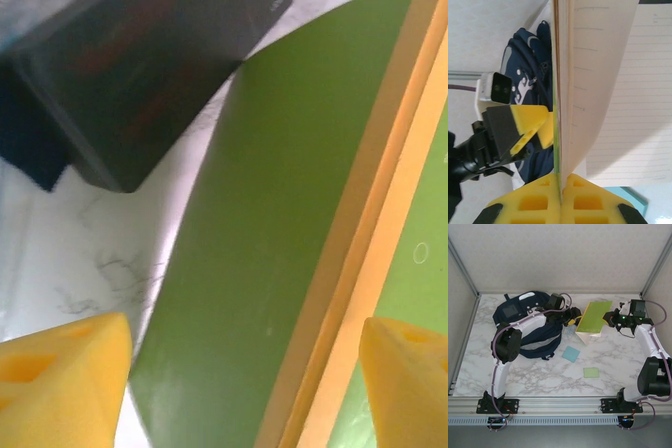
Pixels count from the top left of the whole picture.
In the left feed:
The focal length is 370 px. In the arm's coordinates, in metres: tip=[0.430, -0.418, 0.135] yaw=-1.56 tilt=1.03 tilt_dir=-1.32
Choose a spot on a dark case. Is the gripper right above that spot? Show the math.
Dark case: pixel (139, 81)
Spot straight below the gripper: (15, 245)
Gap right in the picture ~ 0.047 m
Gap up in the picture ~ 0.066 m
Picture right, in the arm's axes = (cos(yaw), sin(yaw)) = (cos(-1.56), sin(-1.56)) = (0.011, -1.000)
Picture up, in the arm's axes = (-sin(yaw), cos(yaw)) = (1.000, 0.011)
Move = gap right * picture right + gap up * picture up = 0.047 * (0.011, -1.000) + 0.066 * (1.000, 0.011) = (0.067, -0.046) m
New position = tip + move = (0.430, -0.418) + (0.067, -0.046) = (0.497, -0.464) m
Distance to move = sqrt(0.067**2 + (-0.046)**2) = 0.081 m
Lined up (within 0.02 m)? 0.081 >= 0.02, so no
